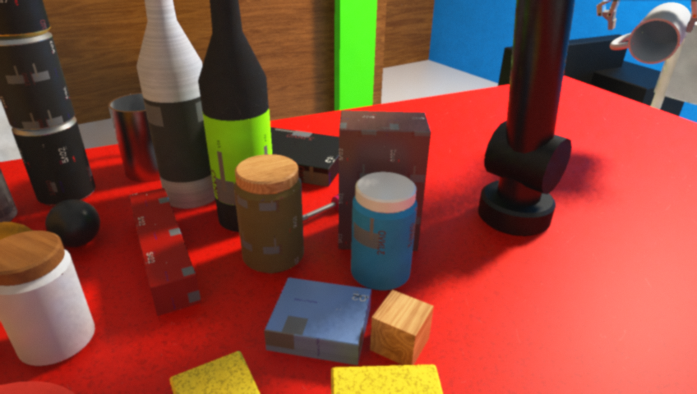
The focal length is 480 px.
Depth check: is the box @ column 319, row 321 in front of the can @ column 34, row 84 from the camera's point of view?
yes
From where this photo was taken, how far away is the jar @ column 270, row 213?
By my estimate, the jar @ column 270, row 213 is 49.3 cm from the camera.
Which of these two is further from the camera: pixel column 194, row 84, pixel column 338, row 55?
Looking at pixel column 194, row 84 and pixel column 338, row 55, the one further back is pixel column 338, row 55.
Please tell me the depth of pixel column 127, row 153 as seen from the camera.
Seen from the camera, pixel column 127, row 153 lies at a depth of 69.3 cm.
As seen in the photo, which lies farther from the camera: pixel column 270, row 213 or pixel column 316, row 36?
Between pixel column 270, row 213 and pixel column 316, row 36, the object deeper in the scene is pixel column 316, row 36.
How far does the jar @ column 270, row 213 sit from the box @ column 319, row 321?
The box @ column 319, row 321 and the jar @ column 270, row 213 sit about 12.3 cm from each other.
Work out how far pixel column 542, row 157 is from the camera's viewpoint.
Pixel column 542, row 157 is at a depth of 55.5 cm.
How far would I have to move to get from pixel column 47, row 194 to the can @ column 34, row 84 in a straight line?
The actual distance between pixel column 47, row 194 and the can @ column 34, row 84 is close to 15.0 cm.
